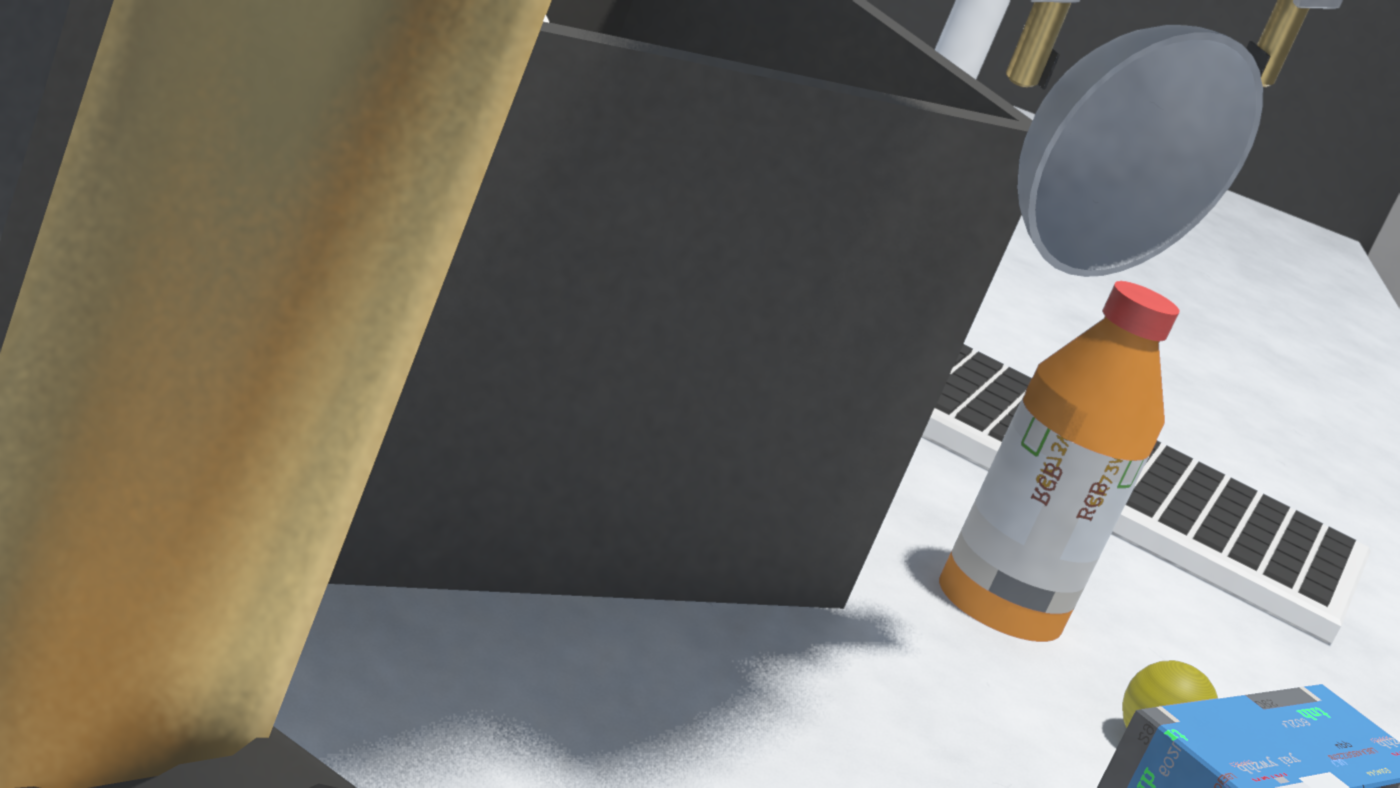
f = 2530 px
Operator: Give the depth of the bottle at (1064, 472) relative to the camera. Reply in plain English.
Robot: Approximately 107.2 cm.
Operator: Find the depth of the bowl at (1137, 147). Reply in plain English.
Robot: The camera is 97.2 cm from the bowl at (1137, 147).
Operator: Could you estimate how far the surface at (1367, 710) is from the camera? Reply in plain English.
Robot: Around 117.5 cm.
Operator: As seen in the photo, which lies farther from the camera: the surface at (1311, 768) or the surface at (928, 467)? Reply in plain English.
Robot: I'd go with the surface at (928, 467).
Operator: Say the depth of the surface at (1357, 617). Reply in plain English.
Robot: I'd estimate 128.2 cm.
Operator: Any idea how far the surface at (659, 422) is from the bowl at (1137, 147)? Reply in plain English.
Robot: It's about 21.3 cm.
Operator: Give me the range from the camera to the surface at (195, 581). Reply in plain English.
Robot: Approximately 50.0 cm.
